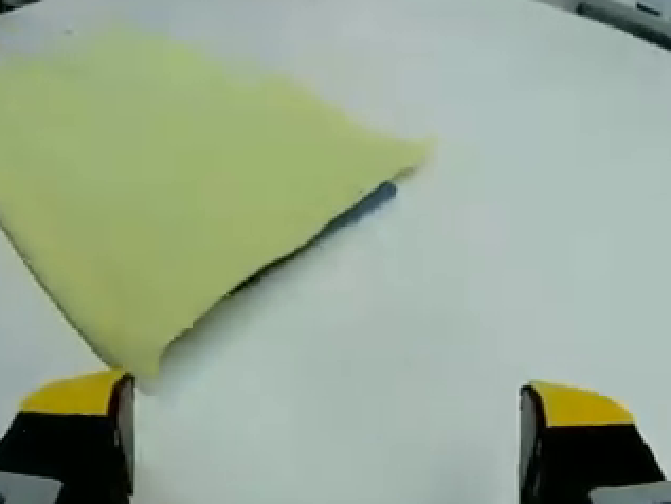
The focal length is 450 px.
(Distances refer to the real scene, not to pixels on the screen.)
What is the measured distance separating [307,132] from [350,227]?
8.9cm

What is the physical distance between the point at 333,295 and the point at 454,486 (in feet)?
0.306

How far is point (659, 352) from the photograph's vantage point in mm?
171

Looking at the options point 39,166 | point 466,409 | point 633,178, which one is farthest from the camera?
point 633,178

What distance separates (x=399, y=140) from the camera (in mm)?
280

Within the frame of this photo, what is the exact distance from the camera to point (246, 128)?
0.279 meters

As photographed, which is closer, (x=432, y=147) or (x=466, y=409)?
(x=466, y=409)

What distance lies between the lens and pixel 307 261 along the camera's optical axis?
0.203 metres

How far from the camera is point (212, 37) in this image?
1.377 ft

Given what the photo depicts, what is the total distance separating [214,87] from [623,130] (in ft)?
1.189

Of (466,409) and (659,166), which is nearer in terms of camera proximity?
(466,409)

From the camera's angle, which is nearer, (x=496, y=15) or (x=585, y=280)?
(x=585, y=280)

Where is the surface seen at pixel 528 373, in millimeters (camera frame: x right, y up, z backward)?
(77, -51, -165)

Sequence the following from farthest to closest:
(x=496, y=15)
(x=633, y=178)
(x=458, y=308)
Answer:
(x=496, y=15) → (x=633, y=178) → (x=458, y=308)

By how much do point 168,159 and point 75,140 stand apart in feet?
0.260

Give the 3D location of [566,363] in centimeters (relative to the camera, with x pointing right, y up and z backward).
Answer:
(9.7, -5.0, -16.9)

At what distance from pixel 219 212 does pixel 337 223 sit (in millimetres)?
59

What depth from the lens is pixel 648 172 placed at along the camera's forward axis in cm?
29.1

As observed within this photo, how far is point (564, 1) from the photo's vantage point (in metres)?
1.968

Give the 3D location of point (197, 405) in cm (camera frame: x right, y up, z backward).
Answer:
(-4.7, -5.6, -14.7)

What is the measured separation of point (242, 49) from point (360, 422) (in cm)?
36.1

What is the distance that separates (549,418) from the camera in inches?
3.56

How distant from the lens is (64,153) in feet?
0.809
